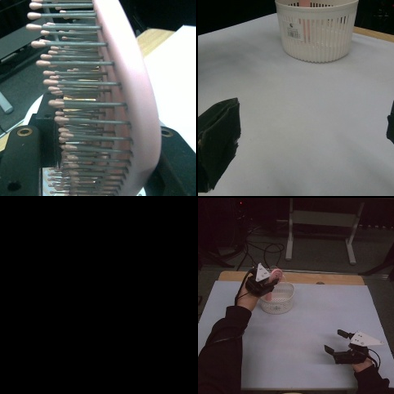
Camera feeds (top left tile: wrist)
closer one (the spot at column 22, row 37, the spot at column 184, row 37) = The spot at column 184, row 37
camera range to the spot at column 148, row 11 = 1.35 m
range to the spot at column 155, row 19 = 1.34 m
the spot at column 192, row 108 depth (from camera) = 0.32 m
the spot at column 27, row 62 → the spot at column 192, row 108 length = 1.81 m
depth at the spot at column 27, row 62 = 1.83 m
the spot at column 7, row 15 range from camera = 1.46 m
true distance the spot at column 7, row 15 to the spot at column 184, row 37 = 1.52 m
